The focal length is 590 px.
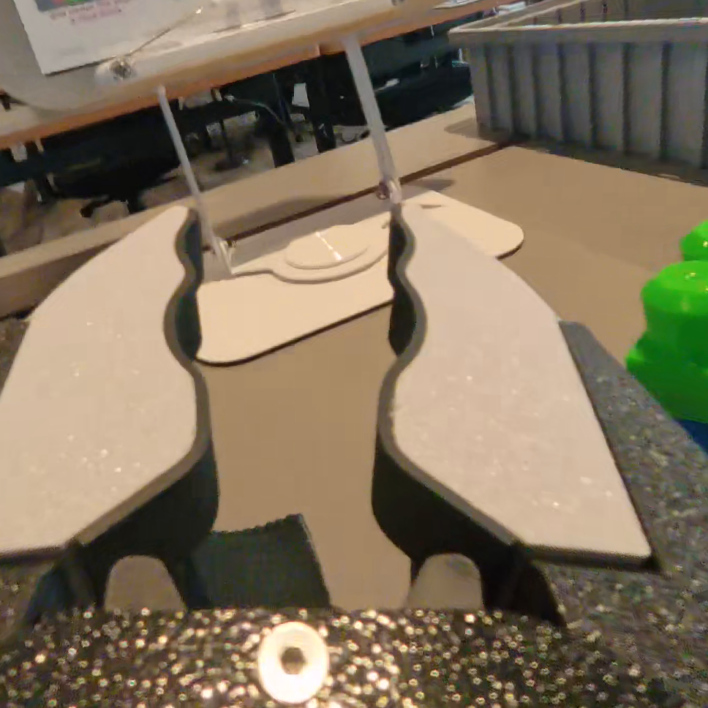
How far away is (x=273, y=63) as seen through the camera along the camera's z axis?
153.0 cm

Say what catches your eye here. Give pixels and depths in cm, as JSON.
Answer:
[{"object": "grey ribbed bin", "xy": [662, 79], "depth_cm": 41.1}]

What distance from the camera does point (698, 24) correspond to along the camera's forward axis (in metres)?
0.358

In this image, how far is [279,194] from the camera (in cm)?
55.3

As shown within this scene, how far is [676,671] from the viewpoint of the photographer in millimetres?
58

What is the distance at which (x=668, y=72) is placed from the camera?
1.339 ft

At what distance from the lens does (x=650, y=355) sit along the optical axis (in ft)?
0.598

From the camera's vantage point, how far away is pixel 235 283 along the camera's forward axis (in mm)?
401

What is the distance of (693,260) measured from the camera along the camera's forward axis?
0.192 metres

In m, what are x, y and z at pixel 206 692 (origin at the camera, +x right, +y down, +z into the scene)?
(-0.012, 0.026, 0.052)
